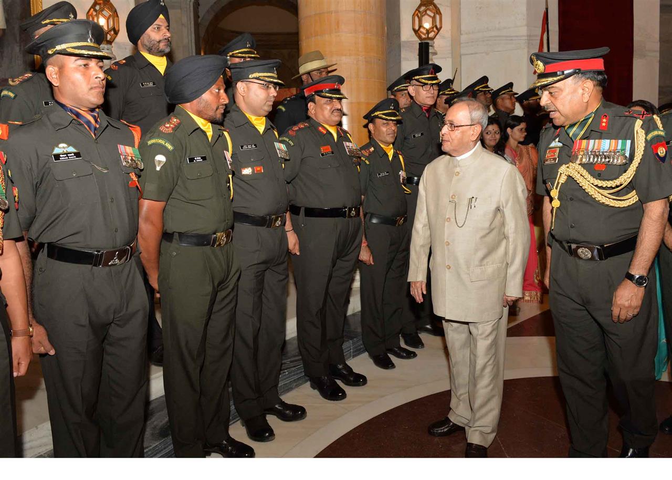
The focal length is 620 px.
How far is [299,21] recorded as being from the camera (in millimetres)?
6387

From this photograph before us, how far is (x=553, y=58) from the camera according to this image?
2.76m

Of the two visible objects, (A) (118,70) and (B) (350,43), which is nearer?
(A) (118,70)

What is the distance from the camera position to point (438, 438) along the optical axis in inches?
137

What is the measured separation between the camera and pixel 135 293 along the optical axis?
258 cm

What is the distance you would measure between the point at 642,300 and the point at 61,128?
255cm

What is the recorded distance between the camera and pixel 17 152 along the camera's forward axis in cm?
230

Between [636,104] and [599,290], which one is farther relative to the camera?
[636,104]

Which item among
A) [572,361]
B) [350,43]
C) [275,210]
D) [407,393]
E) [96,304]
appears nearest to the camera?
[96,304]

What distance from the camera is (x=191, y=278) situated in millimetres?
2900

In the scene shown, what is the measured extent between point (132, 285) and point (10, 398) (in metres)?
0.72

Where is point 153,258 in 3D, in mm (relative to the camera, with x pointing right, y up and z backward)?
(-839, -86, -2857)

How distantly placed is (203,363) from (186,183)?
3.04 ft

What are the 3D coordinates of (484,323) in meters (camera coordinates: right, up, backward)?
(0.75, -0.42, -3.13)

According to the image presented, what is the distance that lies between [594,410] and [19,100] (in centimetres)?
324

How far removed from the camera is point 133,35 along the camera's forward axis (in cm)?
370

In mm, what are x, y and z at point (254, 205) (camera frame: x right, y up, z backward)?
(-448, 189, -3408)

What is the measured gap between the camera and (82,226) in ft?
7.89

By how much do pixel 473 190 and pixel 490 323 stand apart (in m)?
0.67

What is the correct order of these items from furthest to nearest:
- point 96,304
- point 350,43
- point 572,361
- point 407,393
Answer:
point 350,43 > point 407,393 > point 572,361 > point 96,304

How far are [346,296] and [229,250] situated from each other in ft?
5.22

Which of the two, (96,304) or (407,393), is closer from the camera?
(96,304)

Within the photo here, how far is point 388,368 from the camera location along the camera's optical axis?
4621 millimetres
